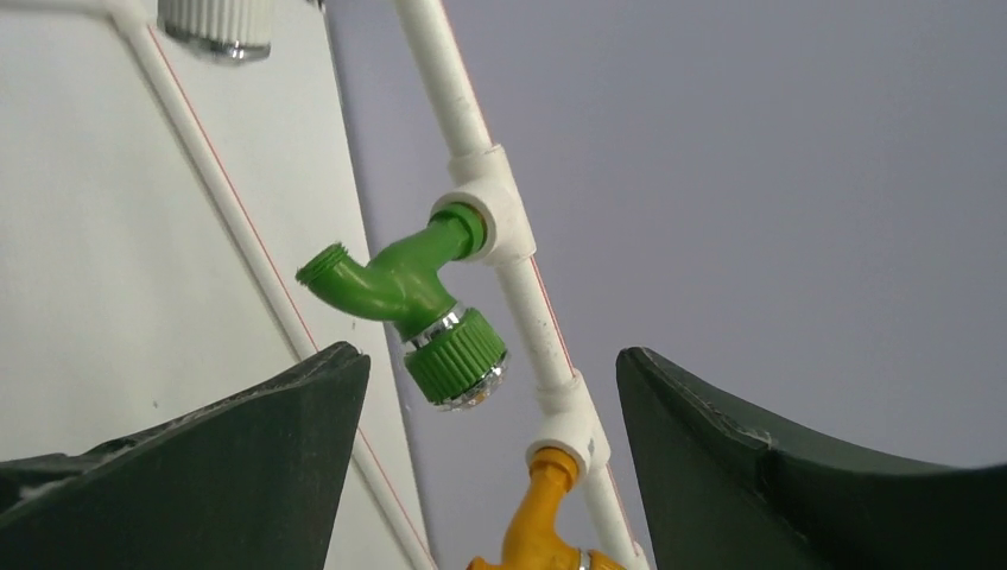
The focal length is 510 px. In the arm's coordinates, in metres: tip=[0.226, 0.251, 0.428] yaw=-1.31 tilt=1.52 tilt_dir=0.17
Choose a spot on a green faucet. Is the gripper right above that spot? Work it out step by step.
Green faucet: pixel (390, 291)
Where the gripper would land: left of the picture
Error right in the picture ≈ 0.003 m
Error up in the picture ≈ 0.033 m
Picture right, in the arm's axes = (cos(yaw), sin(yaw)) = (cos(-1.31), sin(-1.31)) = (0.258, -0.966)
Picture up, in the arm's axes = (-sin(yaw), cos(yaw)) = (0.966, 0.258)
Move = error right × picture right + error up × picture up = 0.003 × (0.258, -0.966) + 0.033 × (0.966, 0.258) = (0.033, 0.006) m
Target = tip + move = (0.226, 0.251) + (0.033, 0.006) = (0.259, 0.257) m
Length of the move = √(0.033² + 0.006²) = 0.034 m
Lined up (within 0.02 m)? 0.034 ≥ 0.02, so no
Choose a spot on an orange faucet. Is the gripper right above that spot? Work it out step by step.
Orange faucet: pixel (536, 537)
Where the gripper would land: left of the picture
Error right in the picture ≈ 0.134 m
Error up in the picture ≈ -0.032 m
Picture right, in the arm's axes = (cos(yaw), sin(yaw)) = (cos(-1.31), sin(-1.31)) = (0.258, -0.966)
Picture up, in the arm's axes = (-sin(yaw), cos(yaw)) = (0.966, 0.258)
Move = error right × picture right + error up × picture up = 0.134 × (0.258, -0.966) + (-0.032) × (0.966, 0.258) = (0.004, -0.138) m
Target = tip + move = (0.226, 0.251) + (0.004, -0.138) = (0.230, 0.113) m
Length of the move = √(0.004² + (-0.138)²) = 0.138 m
Lined up (within 0.02 m)? 0.138 ≥ 0.02, so no
